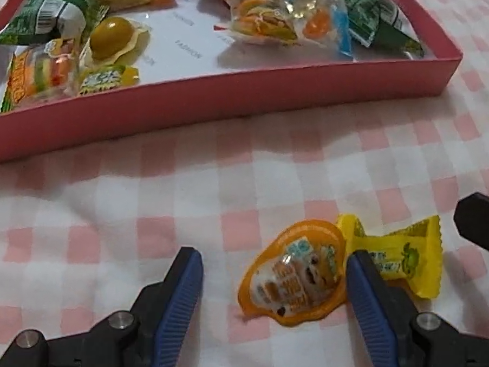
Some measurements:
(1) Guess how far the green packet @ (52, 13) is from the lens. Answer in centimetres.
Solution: 14.4 centimeters.
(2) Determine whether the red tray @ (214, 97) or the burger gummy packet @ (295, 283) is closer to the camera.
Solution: The burger gummy packet.
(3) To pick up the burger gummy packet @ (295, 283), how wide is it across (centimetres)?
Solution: 3.4 centimeters.
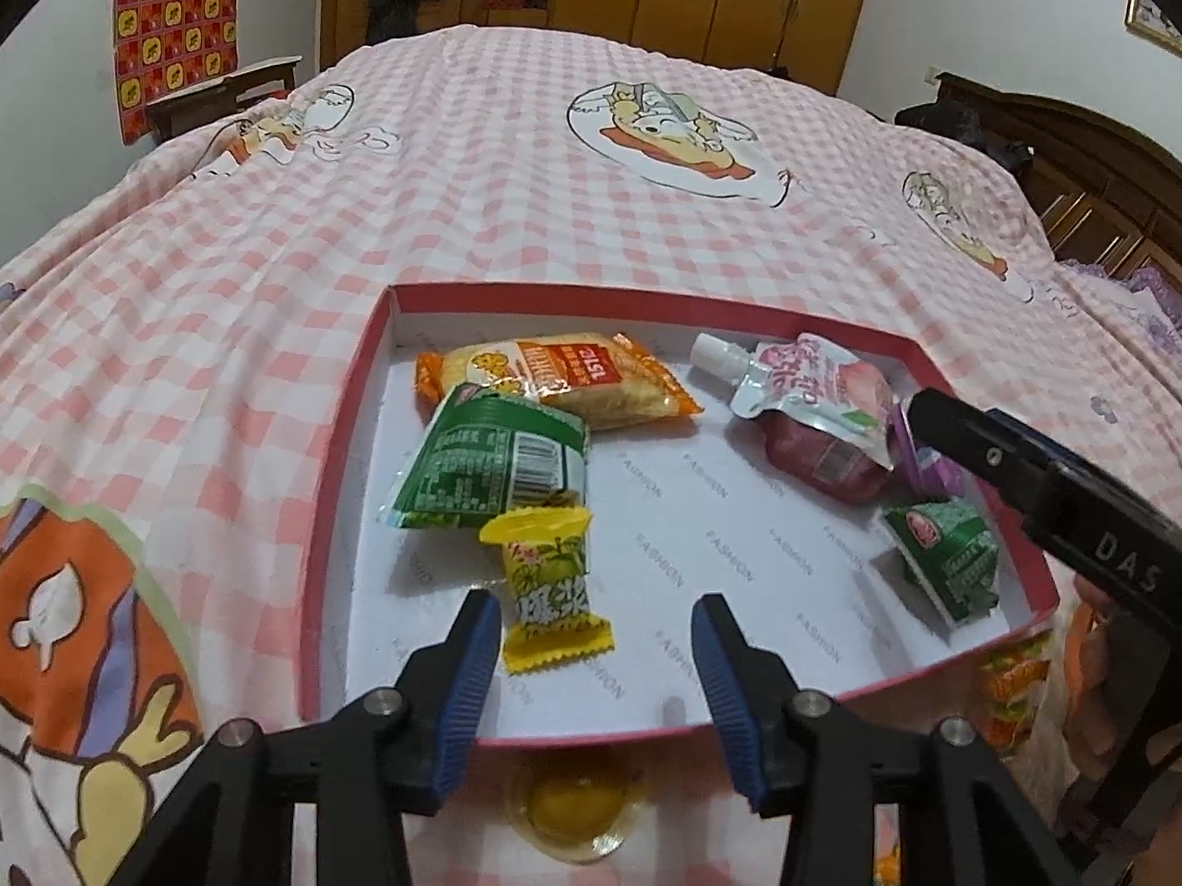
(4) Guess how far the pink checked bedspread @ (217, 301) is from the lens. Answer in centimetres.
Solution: 21.2 centimeters.
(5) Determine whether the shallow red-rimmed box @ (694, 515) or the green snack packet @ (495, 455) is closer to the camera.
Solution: The green snack packet.
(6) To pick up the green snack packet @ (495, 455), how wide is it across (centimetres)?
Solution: 4.9 centimeters.
